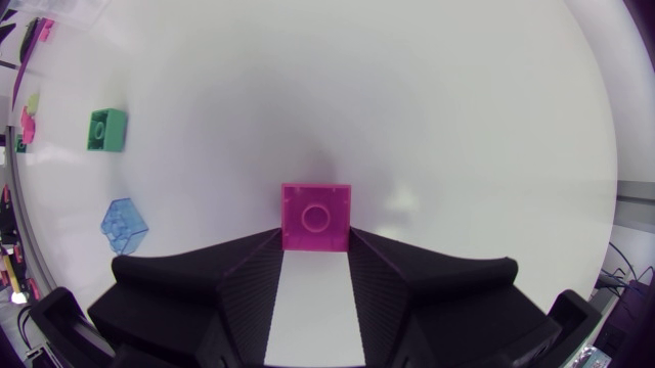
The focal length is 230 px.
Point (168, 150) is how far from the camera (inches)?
About 5.2 inches.
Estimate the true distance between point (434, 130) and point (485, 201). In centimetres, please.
About 6.0 centimetres.
